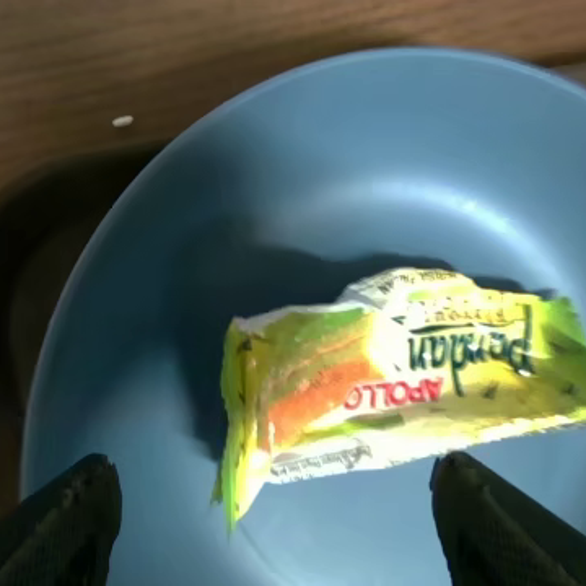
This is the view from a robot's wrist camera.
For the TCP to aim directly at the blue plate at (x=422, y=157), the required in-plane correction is 4.6 cm right and 3.9 cm up.
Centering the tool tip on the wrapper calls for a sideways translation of 4.2 cm right.
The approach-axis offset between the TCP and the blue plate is 9.2 cm.
